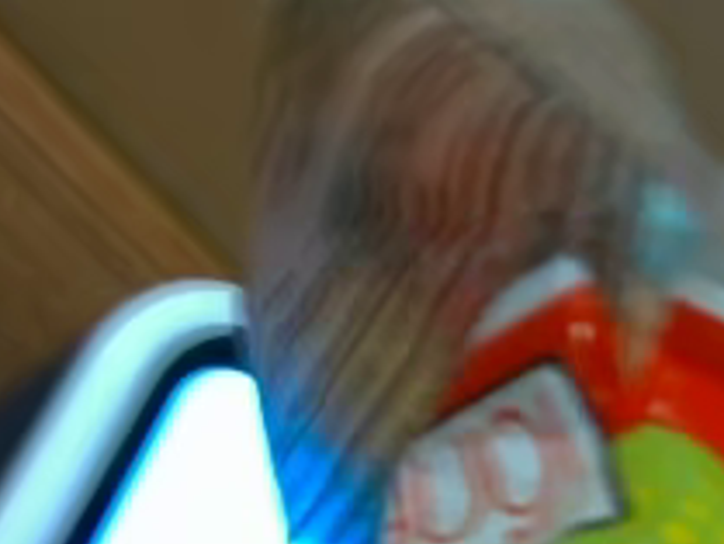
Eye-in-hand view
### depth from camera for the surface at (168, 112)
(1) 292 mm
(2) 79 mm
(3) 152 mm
(1) 292 mm

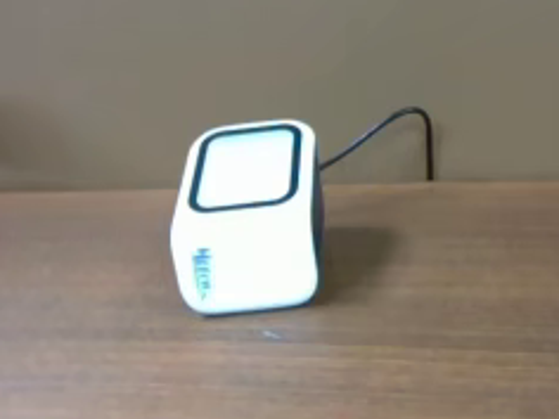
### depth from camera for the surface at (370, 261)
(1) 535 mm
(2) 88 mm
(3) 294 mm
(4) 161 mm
(1) 535 mm

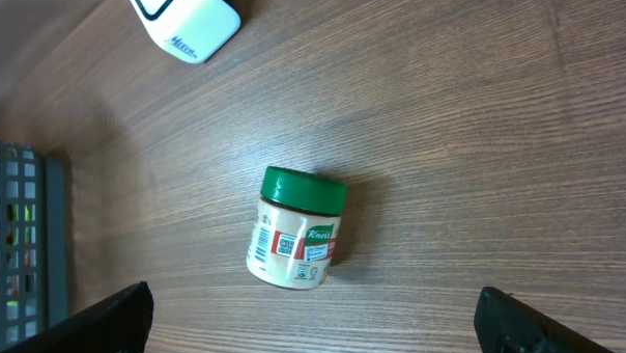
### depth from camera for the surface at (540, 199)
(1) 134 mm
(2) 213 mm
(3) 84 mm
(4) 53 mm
(2) 213 mm

